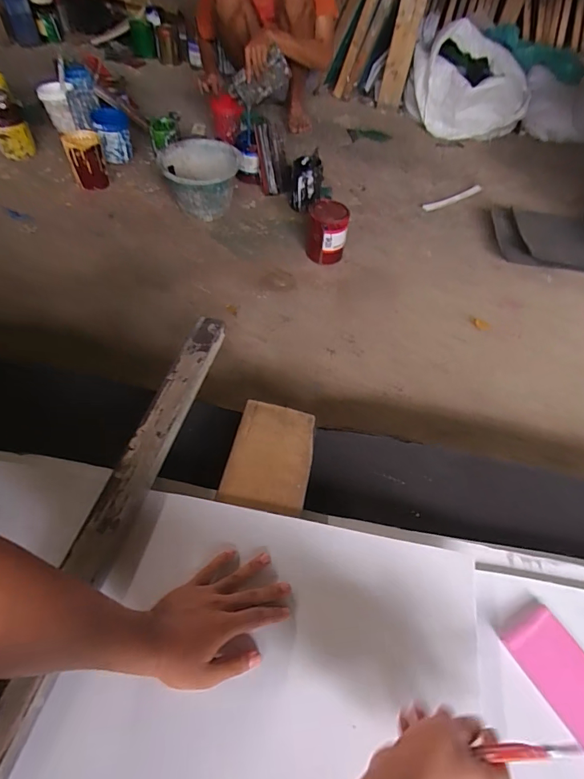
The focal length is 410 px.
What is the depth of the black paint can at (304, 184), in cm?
130.2
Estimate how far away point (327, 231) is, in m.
1.116
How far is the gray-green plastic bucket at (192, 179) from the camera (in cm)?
121.6
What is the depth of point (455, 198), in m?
1.421
